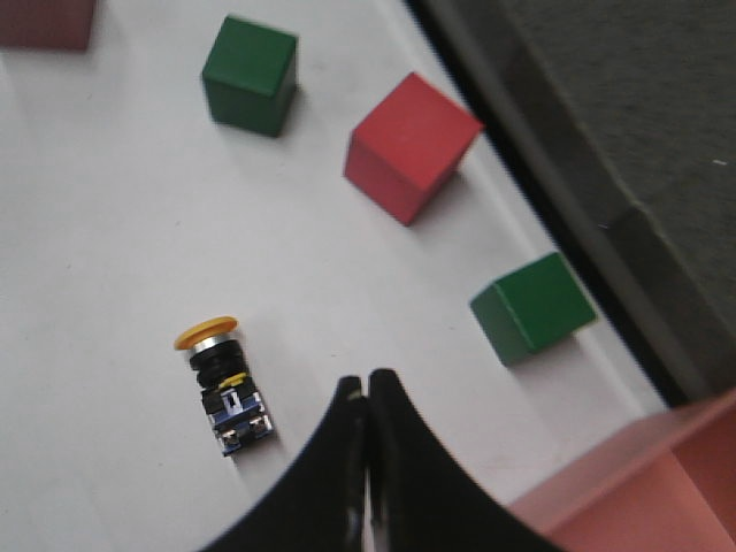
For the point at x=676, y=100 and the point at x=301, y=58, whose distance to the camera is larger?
the point at x=301, y=58
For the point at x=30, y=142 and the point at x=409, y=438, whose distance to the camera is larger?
the point at x=30, y=142
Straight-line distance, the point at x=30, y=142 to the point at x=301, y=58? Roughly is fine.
18 centimeters
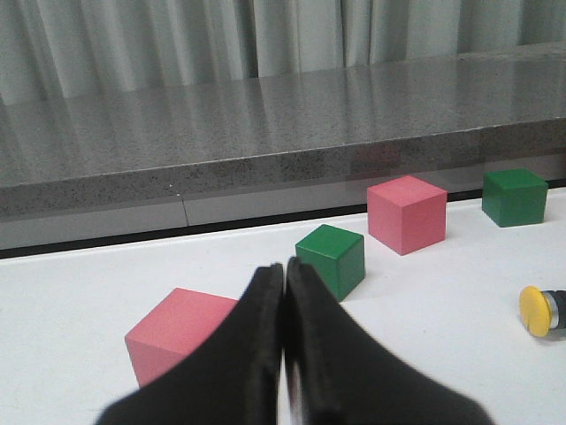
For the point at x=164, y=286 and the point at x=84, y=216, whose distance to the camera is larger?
the point at x=84, y=216
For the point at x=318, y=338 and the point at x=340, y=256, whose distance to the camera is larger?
the point at x=340, y=256
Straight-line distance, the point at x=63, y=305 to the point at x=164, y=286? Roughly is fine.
10 centimeters
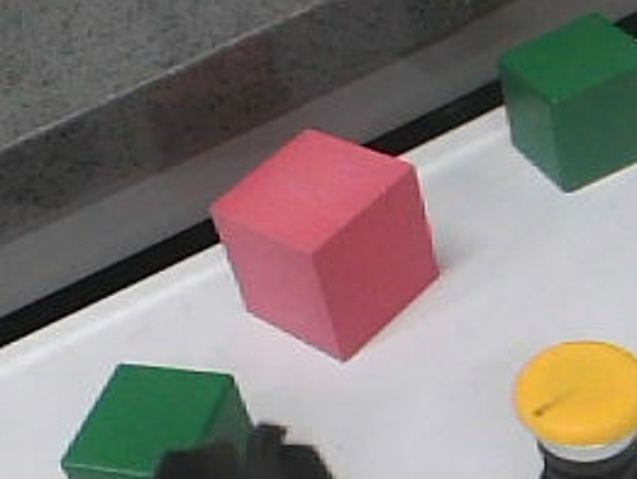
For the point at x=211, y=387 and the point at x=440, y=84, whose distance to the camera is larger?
the point at x=440, y=84
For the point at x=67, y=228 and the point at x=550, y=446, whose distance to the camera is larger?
the point at x=67, y=228
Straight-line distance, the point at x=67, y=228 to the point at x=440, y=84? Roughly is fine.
18 centimeters
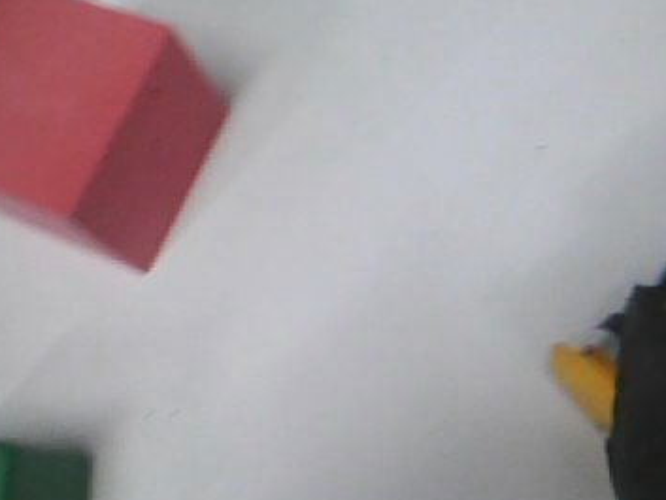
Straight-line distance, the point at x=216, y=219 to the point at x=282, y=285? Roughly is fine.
3 centimeters
